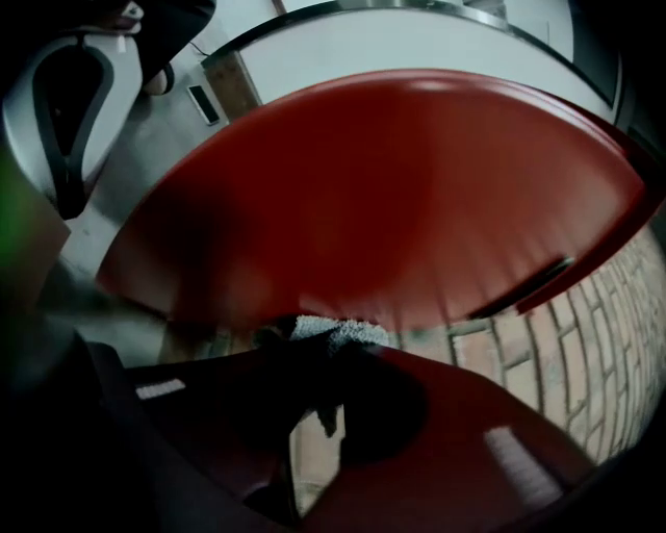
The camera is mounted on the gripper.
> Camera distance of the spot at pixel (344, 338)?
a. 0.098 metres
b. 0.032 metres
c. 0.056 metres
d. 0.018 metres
a
